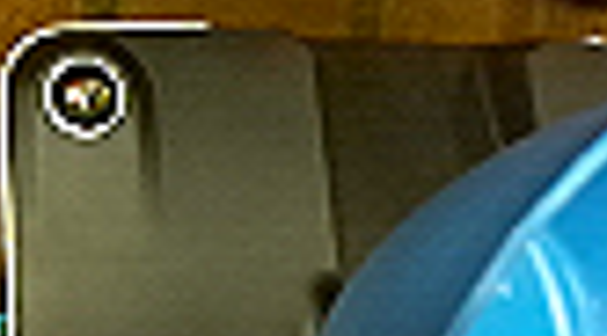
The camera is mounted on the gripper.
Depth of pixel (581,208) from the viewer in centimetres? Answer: 16.5 cm
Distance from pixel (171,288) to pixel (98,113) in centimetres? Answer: 12.6 cm
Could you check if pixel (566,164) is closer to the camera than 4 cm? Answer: no
